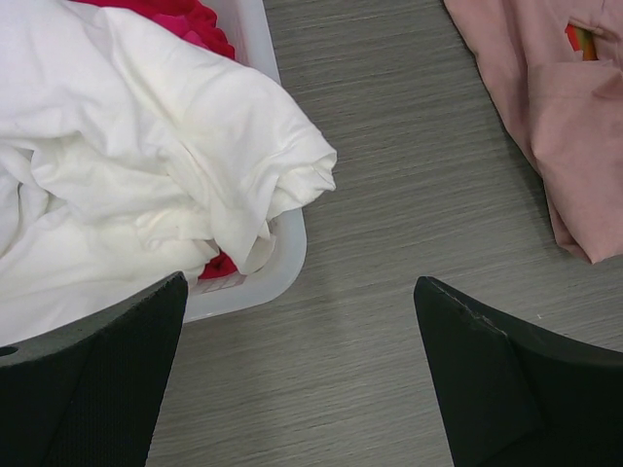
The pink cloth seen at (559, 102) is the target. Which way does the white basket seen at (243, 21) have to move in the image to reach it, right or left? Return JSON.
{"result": "right"}
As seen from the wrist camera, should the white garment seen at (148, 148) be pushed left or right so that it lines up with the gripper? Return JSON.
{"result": "right"}
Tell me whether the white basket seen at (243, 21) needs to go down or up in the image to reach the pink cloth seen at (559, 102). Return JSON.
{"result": "down"}
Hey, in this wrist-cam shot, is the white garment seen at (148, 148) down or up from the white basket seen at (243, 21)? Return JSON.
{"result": "down"}
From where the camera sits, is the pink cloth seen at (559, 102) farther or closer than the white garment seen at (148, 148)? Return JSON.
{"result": "farther"}
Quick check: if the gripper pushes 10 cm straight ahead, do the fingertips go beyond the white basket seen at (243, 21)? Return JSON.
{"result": false}
